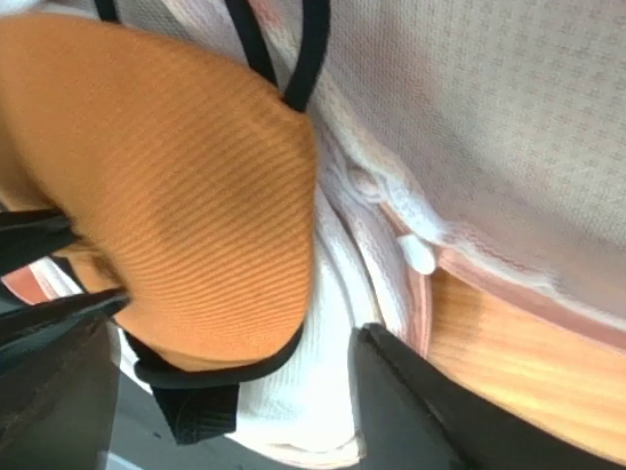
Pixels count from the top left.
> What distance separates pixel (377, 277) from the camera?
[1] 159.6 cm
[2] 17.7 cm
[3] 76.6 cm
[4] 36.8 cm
[2]
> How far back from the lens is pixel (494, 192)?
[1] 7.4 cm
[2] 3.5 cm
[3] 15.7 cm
[3]
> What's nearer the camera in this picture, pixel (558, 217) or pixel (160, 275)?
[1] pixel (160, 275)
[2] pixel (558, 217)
[2]
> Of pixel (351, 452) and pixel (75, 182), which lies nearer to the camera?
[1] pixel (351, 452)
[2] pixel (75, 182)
[2]
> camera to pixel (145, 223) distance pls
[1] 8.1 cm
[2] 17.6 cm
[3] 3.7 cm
[2]
